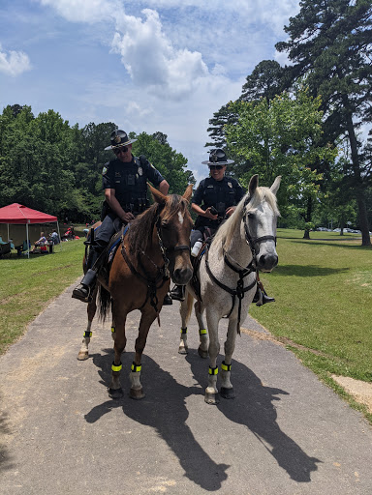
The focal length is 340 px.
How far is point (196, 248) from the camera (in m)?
5.559
